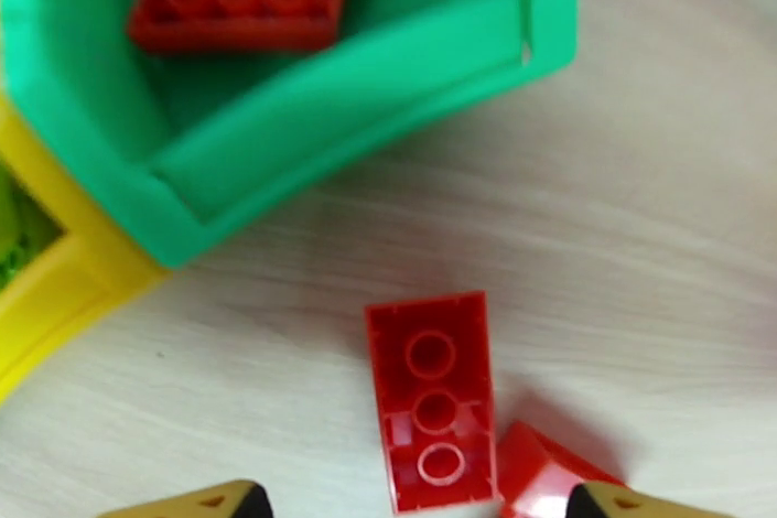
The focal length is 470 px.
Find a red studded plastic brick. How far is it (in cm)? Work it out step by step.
Pixel: (431, 363)
Edge pixels: (378, 408), (491, 396)
Span in the image = √((491 - 378)² + (408 - 396)²) = 114 px
Real span ≈ 3.1 cm
Depth = focal length × real span / span in the image = 470 × 3.1 / 114 = 12.8 cm
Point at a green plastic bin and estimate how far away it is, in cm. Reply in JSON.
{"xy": [185, 147], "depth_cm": 8.5}
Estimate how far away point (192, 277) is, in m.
0.13
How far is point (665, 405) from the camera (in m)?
0.15
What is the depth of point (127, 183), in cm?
7.9
